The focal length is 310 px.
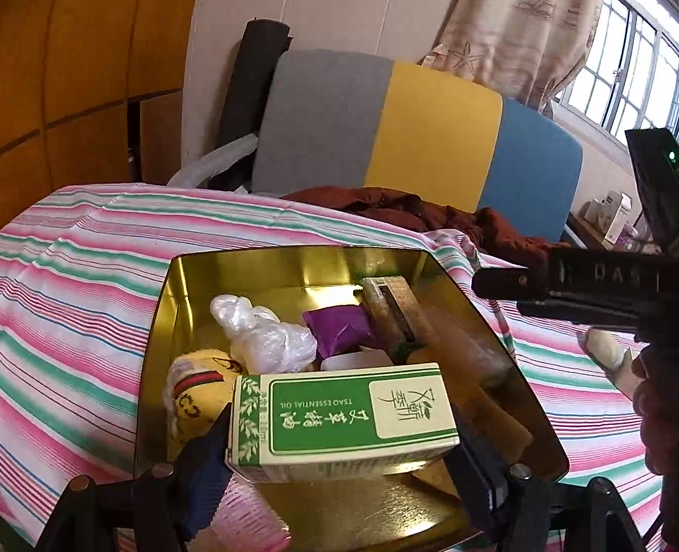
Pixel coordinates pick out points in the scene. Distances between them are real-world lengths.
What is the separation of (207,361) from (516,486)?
0.186m

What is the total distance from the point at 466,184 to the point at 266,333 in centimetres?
92.7

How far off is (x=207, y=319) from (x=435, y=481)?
9.57 inches

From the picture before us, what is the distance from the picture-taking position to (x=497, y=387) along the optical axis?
0.745 feet

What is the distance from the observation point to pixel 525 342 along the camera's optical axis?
13.32 inches

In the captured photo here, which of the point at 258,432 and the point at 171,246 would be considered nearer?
the point at 258,432

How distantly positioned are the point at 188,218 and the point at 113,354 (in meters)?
0.262

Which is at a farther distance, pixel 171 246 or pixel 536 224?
pixel 536 224

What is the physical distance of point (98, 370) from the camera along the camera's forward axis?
0.675 feet

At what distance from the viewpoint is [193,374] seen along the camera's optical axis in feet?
0.549

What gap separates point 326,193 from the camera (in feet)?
2.450

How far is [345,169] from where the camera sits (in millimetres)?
967

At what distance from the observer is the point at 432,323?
286mm

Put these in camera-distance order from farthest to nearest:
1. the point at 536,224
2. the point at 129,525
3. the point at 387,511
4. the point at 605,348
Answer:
1. the point at 536,224
2. the point at 605,348
3. the point at 387,511
4. the point at 129,525

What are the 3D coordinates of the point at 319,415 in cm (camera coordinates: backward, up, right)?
(-8.8, -4.2, -0.6)

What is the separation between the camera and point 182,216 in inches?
17.16

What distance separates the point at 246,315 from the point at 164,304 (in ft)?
0.235

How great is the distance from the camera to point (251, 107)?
0.983 meters

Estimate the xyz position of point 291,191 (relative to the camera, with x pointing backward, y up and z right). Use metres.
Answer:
(-1.020, 0.286, -0.157)

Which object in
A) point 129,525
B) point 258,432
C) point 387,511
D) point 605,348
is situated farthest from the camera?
point 605,348

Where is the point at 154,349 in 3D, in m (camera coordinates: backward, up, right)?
(-0.190, -0.048, -0.131)

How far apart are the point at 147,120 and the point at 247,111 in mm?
393

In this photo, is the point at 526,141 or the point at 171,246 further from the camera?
the point at 526,141
